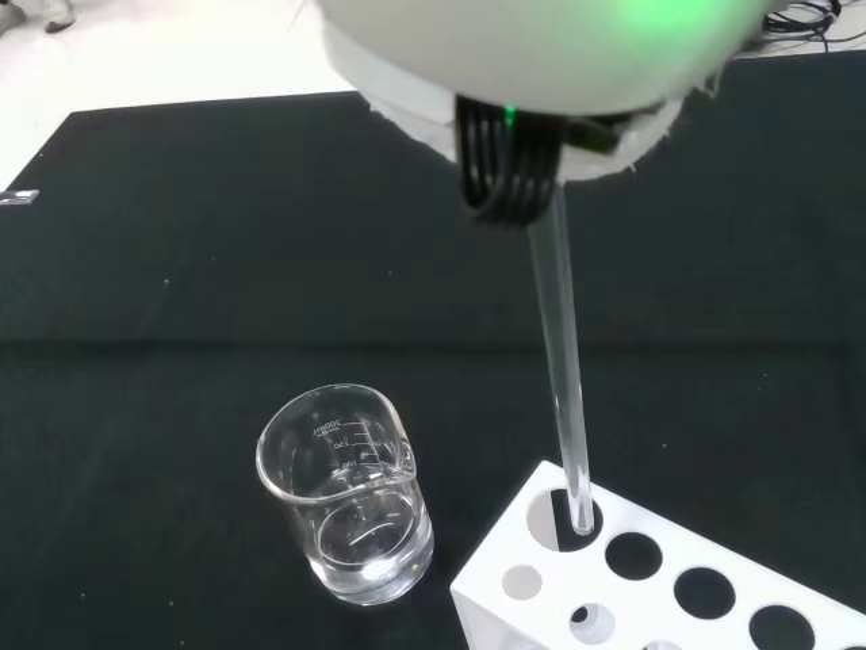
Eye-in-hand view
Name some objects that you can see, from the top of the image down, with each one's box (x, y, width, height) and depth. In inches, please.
- glass beaker: [256, 385, 177, 220], 17.1 in
- white test tube rack: [451, 462, 415, 188], 13.0 in

